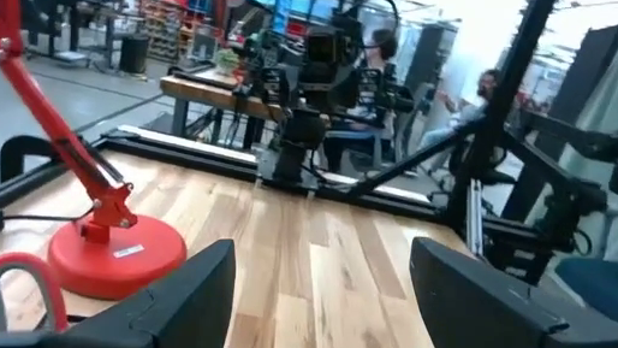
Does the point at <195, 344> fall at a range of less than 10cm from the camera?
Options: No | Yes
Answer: Yes
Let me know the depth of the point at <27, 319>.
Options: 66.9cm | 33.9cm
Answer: 33.9cm
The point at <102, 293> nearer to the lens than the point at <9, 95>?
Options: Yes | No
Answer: Yes
